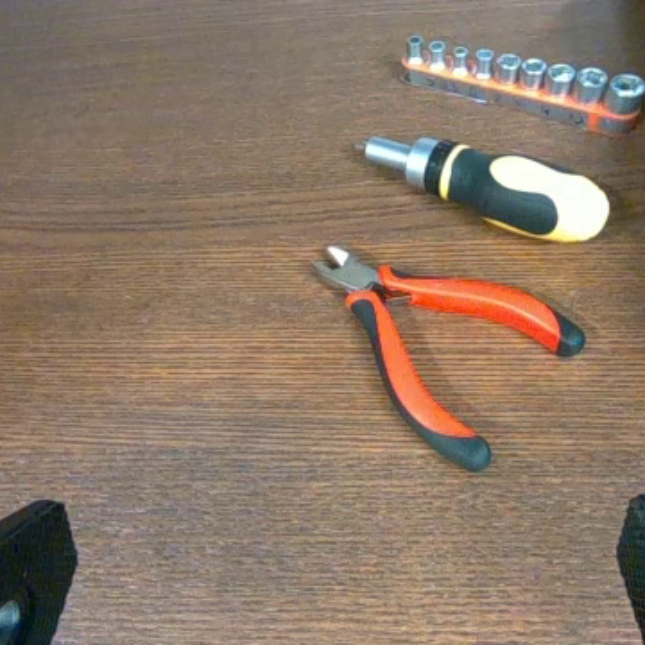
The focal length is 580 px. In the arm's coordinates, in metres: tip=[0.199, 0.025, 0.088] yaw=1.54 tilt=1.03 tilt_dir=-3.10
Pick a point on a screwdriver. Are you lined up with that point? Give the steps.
Screwdriver: at (531, 197)
Where the gripper would land if lowered straight down: (385, 608)
Offset right in the picture ≈ 0.062 m
Offset up in the picture ≈ 0.141 m
Picture right, in the arm's axes = (cos(yaw), sin(yaw)) = (cos(1.54), sin(1.54)) = (0.031, 1.000)
Picture up, in the arm's axes = (-sin(yaw), cos(yaw)) = (-1.000, 0.031)
Move = offset right × picture right + offset up × picture up = 0.062 × (0.031, 1.000) + 0.141 × (-1.000, 0.031) = (-0.139, 0.066) m
Target = tip + move = (0.199, 0.025) + (-0.139, 0.066) = (0.060, 0.091) m
Length of the move = √((-0.139)² + 0.066²) = 0.154 m
Lined up (within 0.02 m)? 0.154 ≥ 0.02, so no
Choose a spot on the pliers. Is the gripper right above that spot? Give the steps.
Pliers: at (479, 298)
Where the gripper would land if lowered straight down: (385, 608)
Offset right in the picture ≈ 0.039 m
Offset up in the picture ≈ 0.106 m
Picture right, in the arm's axes = (cos(yaw), sin(yaw)) = (cos(1.54), sin(1.54)) = (0.031, 1.000)
Picture up, in the arm's axes = (-sin(yaw), cos(yaw)) = (-1.000, 0.031)
Move = offset right × picture right + offset up × picture up = 0.039 × (0.031, 1.000) + 0.106 × (-1.000, 0.031) = (-0.105, 0.042) m
Target = tip + move = (0.199, 0.025) + (-0.105, 0.042) = (0.094, 0.067) m
Length of the move = √((-0.105)² + 0.042²) = 0.113 m
Lined up (within 0.02 m)? 0.113 ≥ 0.02, so no
